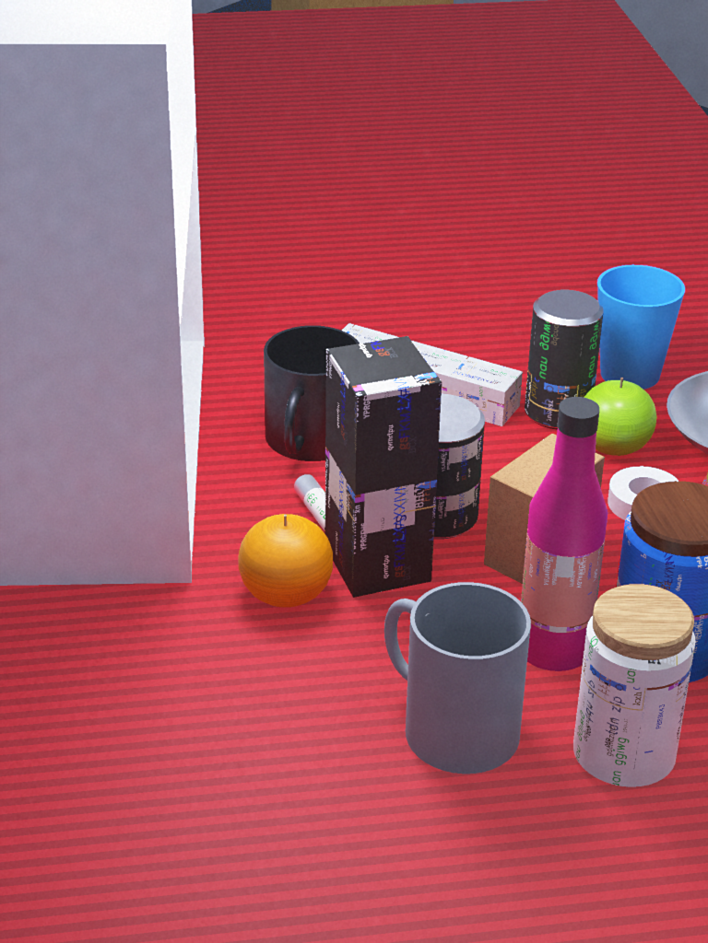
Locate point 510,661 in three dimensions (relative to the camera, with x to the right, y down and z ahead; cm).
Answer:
(11.2, 13.6, 124.4)

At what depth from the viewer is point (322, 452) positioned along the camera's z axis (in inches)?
64.01

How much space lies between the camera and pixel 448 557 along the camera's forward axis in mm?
1512

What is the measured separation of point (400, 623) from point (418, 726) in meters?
0.158

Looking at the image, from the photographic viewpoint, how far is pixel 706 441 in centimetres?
166.2

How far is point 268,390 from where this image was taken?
1.615m

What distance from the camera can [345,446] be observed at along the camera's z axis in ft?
4.609

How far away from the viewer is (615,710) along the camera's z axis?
4.070 ft

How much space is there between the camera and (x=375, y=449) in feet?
4.541

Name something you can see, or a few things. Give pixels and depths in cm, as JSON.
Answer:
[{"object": "bottle", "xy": [565, 542], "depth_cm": 131.8}, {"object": "mug", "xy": [299, 391], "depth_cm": 157.6}]

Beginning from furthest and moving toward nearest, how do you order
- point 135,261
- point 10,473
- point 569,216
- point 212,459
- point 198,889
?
point 569,216 > point 212,459 > point 10,473 > point 135,261 > point 198,889

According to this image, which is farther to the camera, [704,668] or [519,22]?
[519,22]

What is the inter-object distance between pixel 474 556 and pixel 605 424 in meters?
0.197

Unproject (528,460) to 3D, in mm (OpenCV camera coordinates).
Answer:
(148, -9, 1470)

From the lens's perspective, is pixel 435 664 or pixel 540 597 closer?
pixel 435 664

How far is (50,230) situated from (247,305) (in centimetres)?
60.1

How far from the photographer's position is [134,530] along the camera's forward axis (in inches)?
56.82

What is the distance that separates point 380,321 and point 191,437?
0.301 m
